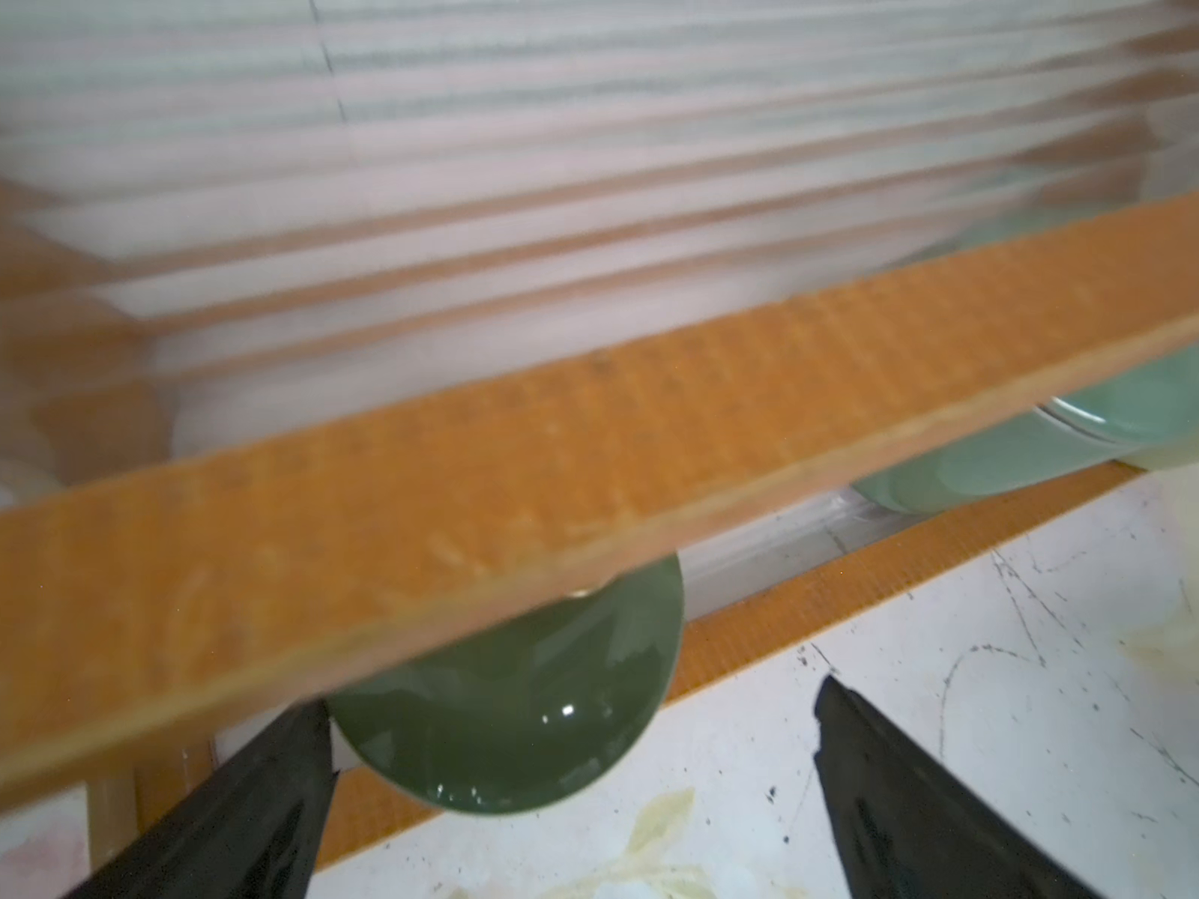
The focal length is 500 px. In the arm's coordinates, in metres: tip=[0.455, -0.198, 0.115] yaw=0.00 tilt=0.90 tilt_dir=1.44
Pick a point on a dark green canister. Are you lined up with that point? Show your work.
Dark green canister: pixel (515, 701)
Going straight down, the gripper lands at: (579, 722)
Offset right in the picture ≈ -0.012 m
Offset up in the picture ≈ 0.004 m
Picture right, in the arm's axes = (cos(yaw), sin(yaw)) = (cos(0.00), sin(0.00)) = (1.000, 0.000)
Picture up, in the arm's axes = (-sin(yaw), cos(yaw)) = (0.000, 1.000)
Move = offset right · picture right + offset up · picture up = -0.012 · (1.000, 0.000) + 0.004 · (0.000, 1.000) = (-0.012, 0.004) m
New position = tip + move = (0.455, -0.198) + (-0.012, 0.004) = (0.443, -0.194) m
Distance to move = √((-0.012)² + 0.004²) = 0.013 m
Lined up (within 0.02 m)? 0.013 < 0.02, so yes
